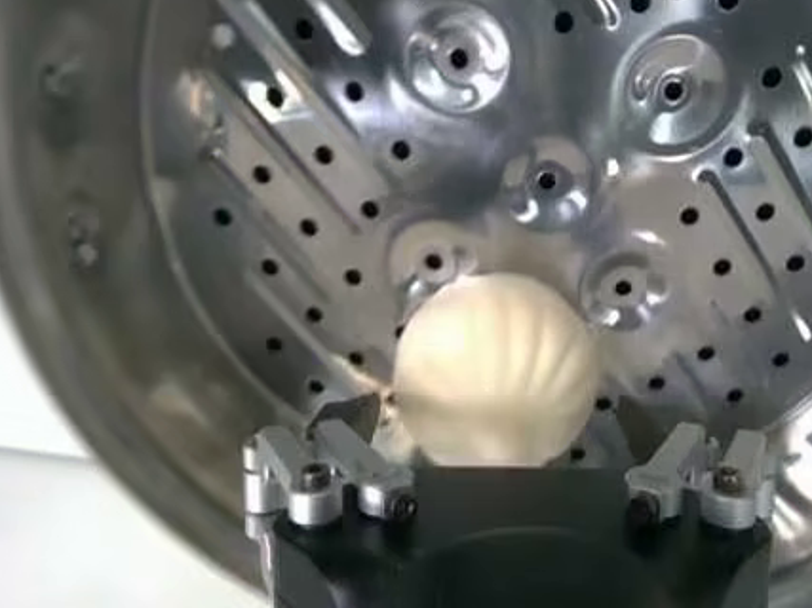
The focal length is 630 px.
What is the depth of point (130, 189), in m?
0.21
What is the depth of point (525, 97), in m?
0.21
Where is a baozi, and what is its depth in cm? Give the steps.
Location: (495, 375)
Opposite edges: (394, 370), (599, 370)
Span in the image = 599 − 394 = 205 px
Actual span ≈ 7.9 cm
Depth = focal length × actual span / span in the image = 630 × 7.9 / 205 = 24.3 cm
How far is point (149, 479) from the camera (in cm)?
19.0
